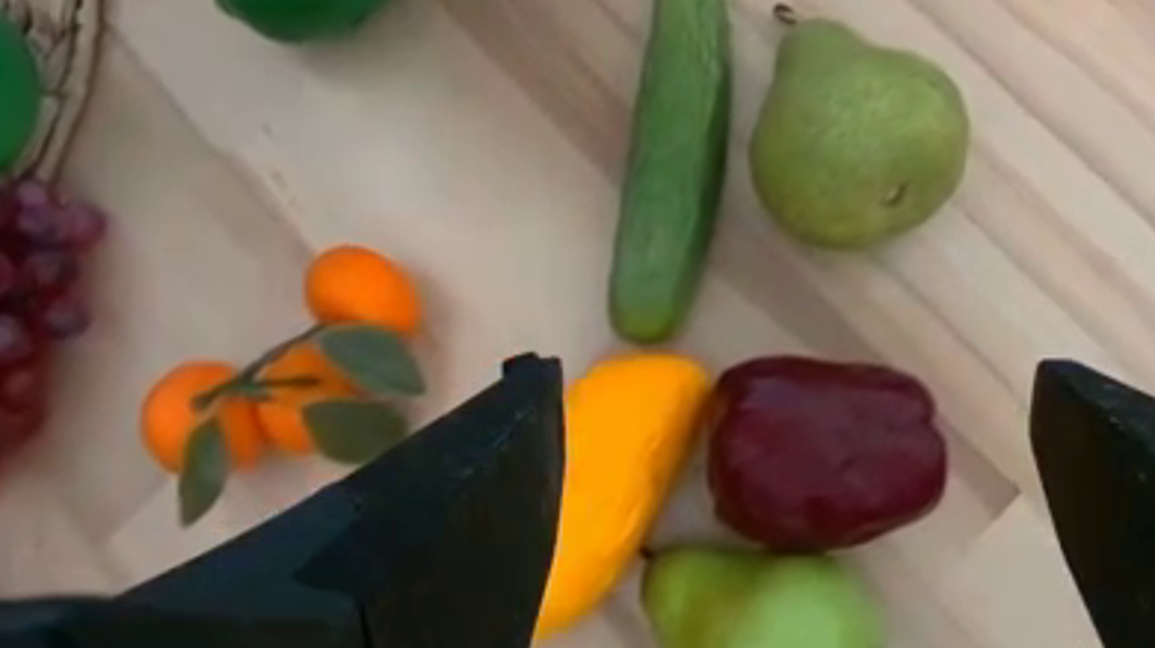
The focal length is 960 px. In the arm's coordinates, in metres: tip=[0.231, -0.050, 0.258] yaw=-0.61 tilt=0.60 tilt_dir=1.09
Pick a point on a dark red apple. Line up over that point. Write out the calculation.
Dark red apple: pixel (824, 445)
Going straight down, the gripper lands at: (805, 439)
Offset right in the image ≈ 0.006 m
Offset up in the image ≈ -0.002 m
Image right, in the arm's axes = (cos(yaw), sin(yaw)) = (cos(-0.61), sin(-0.61)) = (0.820, -0.573)
Image up, in the arm's axes = (-sin(yaw), cos(yaw)) = (0.573, 0.820)
Move = offset right · image right + offset up · image up = 0.006 · (0.820, -0.573) + (-0.002) · (0.573, 0.820) = (0.004, -0.005) m
New position = tip + move = (0.231, -0.050) + (0.004, -0.005) = (0.235, -0.055) m
Distance to move = √(0.004² + (-0.005)²) = 0.006 m
Lined up to begin with (within 0.02 m)? 0.006 < 0.02, so yes
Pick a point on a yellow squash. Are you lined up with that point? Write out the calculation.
Yellow squash: pixel (611, 468)
Going straight down, the gripper lands at: (805, 439)
Offset right in the image ≈ -0.066 m
Offset up in the image ≈ -0.010 m
Image right, in the arm's axes = (cos(yaw), sin(yaw)) = (cos(-0.61), sin(-0.61)) = (0.820, -0.573)
Image up, in the arm's axes = (-sin(yaw), cos(yaw)) = (0.573, 0.820)
Move = offset right · image right + offset up · image up = -0.066 · (0.820, -0.573) + (-0.010) · (0.573, 0.820) = (-0.060, 0.030) m
New position = tip + move = (0.231, -0.050) + (-0.060, 0.030) = (0.171, -0.020) m
Distance to move = √((-0.060)² + 0.030²) = 0.067 m
Lined up (within 0.02 m)? 0.067 ≥ 0.02, so no
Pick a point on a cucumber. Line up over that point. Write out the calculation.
Cucumber: pixel (667, 137)
Going straight down, the gripper lands at: (805, 439)
Offset right in the image ≈ -0.052 m
Offset up in the image ≈ 0.114 m
Image right, in the arm's axes = (cos(yaw), sin(yaw)) = (cos(-0.61), sin(-0.61)) = (0.820, -0.573)
Image up, in the arm's axes = (-sin(yaw), cos(yaw)) = (0.573, 0.820)
Move = offset right · image right + offset up · image up = -0.052 · (0.820, -0.573) + 0.114 · (0.573, 0.820) = (0.023, 0.123) m
New position = tip + move = (0.231, -0.050) + (0.023, 0.123) = (0.254, 0.073) m
Distance to move = √(0.023² + 0.123²) = 0.125 m
Lined up to begin with (within 0.02 m)? 0.125 ≥ 0.02, so no
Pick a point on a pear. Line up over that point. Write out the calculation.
Pear: pixel (854, 137)
Going straight down, the gripper lands at: (805, 439)
Offset right in the image ≈ 0.018 m
Offset up in the image ≈ 0.100 m
Image right, in the arm's axes = (cos(yaw), sin(yaw)) = (cos(-0.61), sin(-0.61)) = (0.820, -0.573)
Image up, in the arm's axes = (-sin(yaw), cos(yaw)) = (0.573, 0.820)
Move = offset right · image right + offset up · image up = 0.018 · (0.820, -0.573) + 0.100 · (0.573, 0.820) = (0.072, 0.072) m
New position = tip + move = (0.231, -0.050) + (0.072, 0.072) = (0.303, 0.022) m
Distance to move = √(0.072² + 0.072²) = 0.102 m
Lined up to begin with (within 0.02 m)? 0.102 ≥ 0.02, so no
